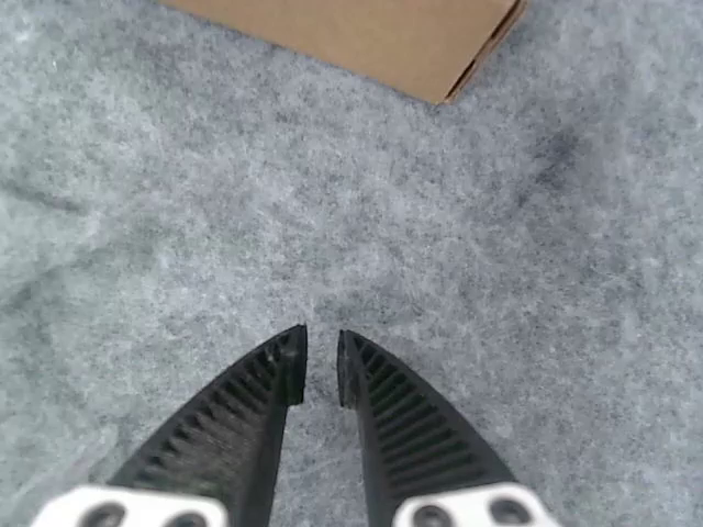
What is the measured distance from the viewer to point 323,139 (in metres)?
0.15

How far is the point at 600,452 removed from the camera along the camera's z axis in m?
0.15

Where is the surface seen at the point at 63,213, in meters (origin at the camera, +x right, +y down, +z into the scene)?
(-0.080, -0.014, 0.134)

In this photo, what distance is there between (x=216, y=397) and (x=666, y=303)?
13.6 cm

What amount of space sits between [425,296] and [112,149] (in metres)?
0.10

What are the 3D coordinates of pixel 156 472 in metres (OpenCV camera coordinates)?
(-0.034, 0.034, 0.082)

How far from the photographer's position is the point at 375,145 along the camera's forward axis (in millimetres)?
149

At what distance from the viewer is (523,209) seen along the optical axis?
0.15 meters

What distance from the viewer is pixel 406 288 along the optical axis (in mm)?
146

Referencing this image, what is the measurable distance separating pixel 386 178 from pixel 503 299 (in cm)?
5.1

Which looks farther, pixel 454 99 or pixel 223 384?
pixel 454 99

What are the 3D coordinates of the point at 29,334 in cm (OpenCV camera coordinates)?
(-8.8, 1.9, 13.1)

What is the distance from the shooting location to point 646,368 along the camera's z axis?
152 millimetres

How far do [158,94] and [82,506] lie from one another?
0.363ft

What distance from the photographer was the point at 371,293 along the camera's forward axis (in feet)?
0.47

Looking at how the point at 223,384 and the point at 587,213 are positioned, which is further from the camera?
the point at 587,213

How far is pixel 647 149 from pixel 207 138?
13.6cm

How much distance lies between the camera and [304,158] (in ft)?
0.48

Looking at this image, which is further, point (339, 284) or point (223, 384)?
point (339, 284)

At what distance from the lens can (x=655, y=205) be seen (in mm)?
157

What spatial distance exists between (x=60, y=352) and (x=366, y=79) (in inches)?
4.53
